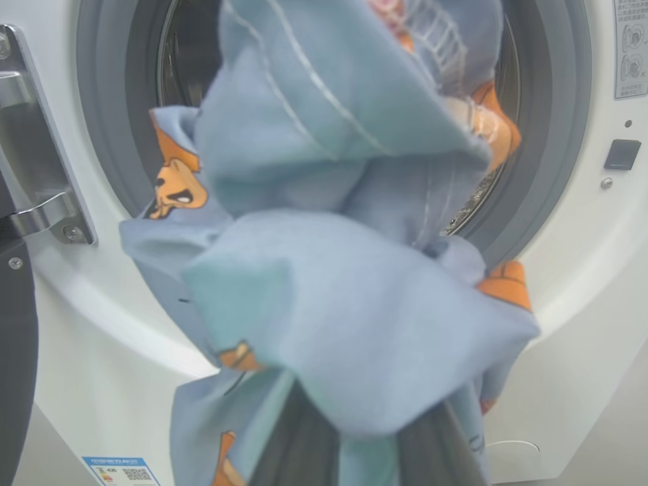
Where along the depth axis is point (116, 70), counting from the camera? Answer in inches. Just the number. 9.3
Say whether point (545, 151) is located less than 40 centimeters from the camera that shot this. yep
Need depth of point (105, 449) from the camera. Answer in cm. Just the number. 39.0
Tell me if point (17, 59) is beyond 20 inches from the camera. nope
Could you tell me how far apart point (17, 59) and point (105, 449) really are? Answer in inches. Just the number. 14.3
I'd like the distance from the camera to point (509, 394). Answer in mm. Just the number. 342
